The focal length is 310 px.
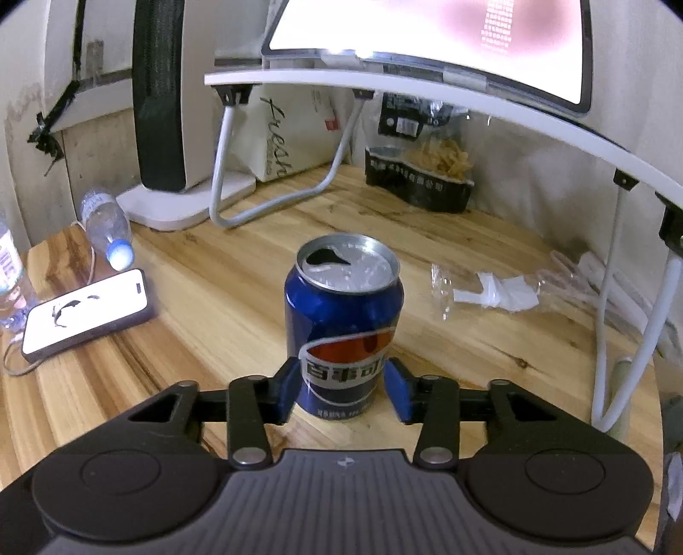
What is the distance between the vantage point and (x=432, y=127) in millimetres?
458

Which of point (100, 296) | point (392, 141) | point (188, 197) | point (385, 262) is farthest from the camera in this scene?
point (392, 141)

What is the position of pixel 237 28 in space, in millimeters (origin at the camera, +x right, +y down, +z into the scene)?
(-234, -576, 495)

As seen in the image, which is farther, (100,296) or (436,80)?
(100,296)

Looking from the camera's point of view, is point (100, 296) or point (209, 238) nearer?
point (100, 296)

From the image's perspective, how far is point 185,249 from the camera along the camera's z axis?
1.174ft

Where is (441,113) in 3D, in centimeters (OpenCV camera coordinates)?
(15.8, -28.2, 43.8)

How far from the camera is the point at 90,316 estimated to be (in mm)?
232

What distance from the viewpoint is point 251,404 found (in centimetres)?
7.6

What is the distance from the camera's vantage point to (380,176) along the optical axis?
0.570m

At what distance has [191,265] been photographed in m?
0.332

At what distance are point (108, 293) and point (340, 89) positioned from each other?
0.604 m

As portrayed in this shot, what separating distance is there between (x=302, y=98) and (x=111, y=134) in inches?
15.30

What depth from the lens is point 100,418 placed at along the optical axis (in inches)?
6.77

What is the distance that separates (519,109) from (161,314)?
322 millimetres

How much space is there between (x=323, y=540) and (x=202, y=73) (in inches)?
20.33

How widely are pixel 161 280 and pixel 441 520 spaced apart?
13.65 inches

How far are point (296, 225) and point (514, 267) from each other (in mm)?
313

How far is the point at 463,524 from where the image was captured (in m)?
0.038

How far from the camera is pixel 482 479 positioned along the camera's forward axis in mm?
47

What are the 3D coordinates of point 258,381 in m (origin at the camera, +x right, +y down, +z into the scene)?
(-0.026, 0.028, 0.092)

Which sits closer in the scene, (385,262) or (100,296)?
(385,262)

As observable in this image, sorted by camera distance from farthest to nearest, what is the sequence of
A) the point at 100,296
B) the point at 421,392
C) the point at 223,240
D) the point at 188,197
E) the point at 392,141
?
the point at 392,141 > the point at 188,197 > the point at 223,240 > the point at 100,296 > the point at 421,392
